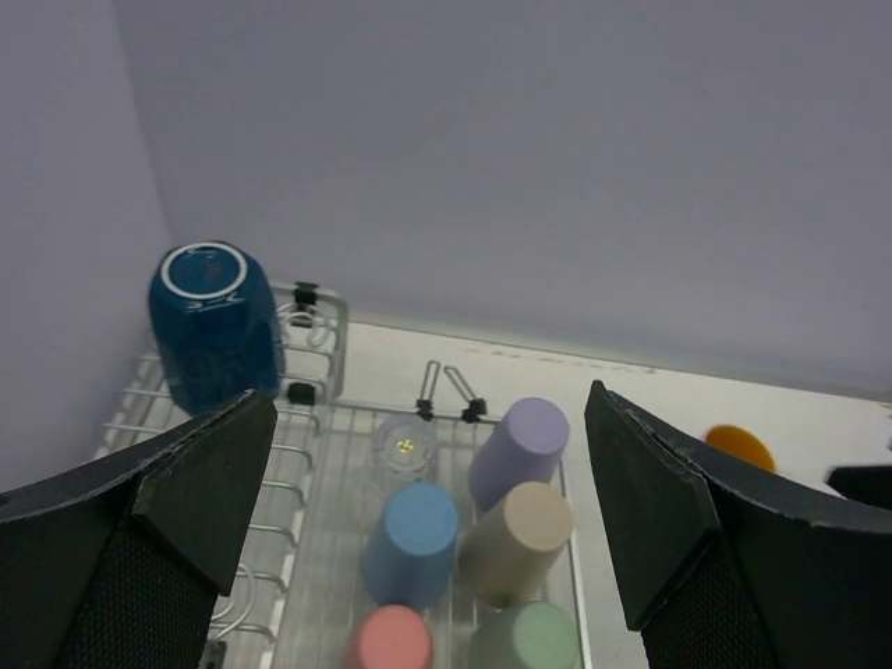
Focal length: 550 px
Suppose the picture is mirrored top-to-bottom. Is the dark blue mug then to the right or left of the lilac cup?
left
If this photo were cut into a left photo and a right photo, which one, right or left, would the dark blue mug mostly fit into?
left
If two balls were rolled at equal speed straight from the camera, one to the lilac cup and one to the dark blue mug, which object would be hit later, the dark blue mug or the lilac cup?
the lilac cup
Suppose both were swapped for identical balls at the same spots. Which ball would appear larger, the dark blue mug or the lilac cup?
the dark blue mug
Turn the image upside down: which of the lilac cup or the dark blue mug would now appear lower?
the dark blue mug
